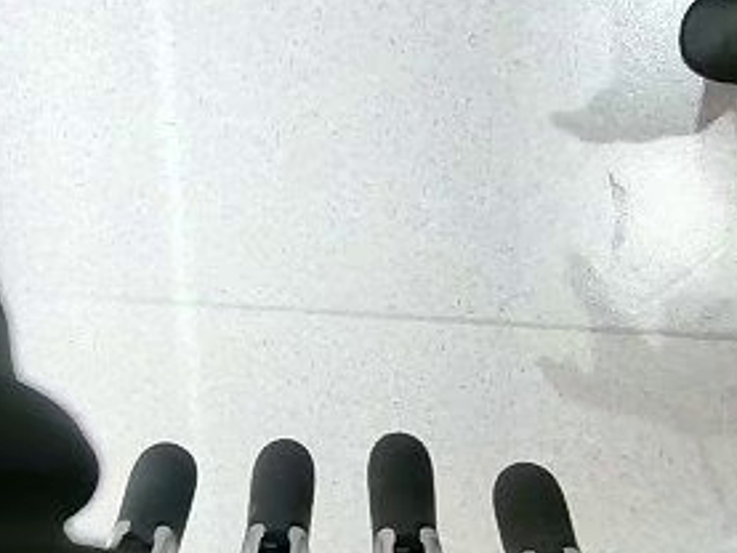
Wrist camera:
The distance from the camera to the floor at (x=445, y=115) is 69.9cm.
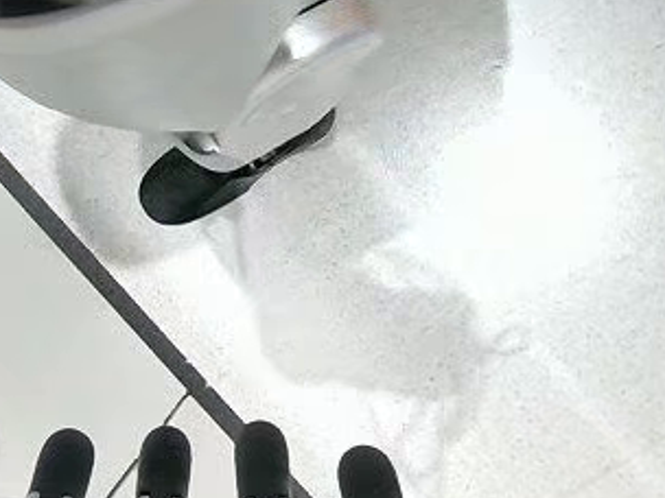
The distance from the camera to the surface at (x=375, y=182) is 63.5cm.
